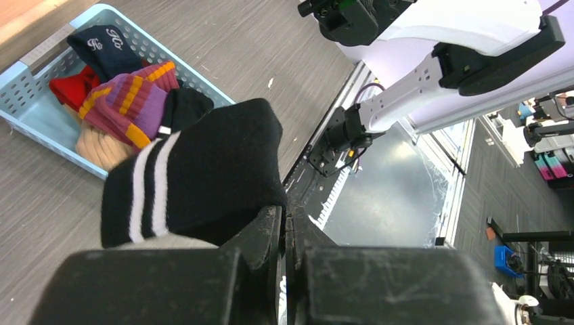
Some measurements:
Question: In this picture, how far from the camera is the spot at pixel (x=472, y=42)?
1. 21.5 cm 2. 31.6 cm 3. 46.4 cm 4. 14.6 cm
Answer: 2. 31.6 cm

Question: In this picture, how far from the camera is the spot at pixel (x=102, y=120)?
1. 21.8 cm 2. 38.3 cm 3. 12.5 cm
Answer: 2. 38.3 cm

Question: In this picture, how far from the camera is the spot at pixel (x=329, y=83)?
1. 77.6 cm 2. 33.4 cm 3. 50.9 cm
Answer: 1. 77.6 cm

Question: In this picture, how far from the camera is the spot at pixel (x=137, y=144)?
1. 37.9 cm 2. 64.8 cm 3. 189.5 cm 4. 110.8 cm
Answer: 1. 37.9 cm

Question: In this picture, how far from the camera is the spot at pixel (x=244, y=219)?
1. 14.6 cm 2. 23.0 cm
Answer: 1. 14.6 cm

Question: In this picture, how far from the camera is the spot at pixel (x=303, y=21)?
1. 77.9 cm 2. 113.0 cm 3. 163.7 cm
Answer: 1. 77.9 cm

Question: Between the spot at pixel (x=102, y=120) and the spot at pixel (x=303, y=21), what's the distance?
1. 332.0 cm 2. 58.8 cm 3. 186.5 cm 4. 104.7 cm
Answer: 2. 58.8 cm

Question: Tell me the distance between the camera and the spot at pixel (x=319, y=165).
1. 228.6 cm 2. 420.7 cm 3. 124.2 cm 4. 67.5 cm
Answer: 4. 67.5 cm

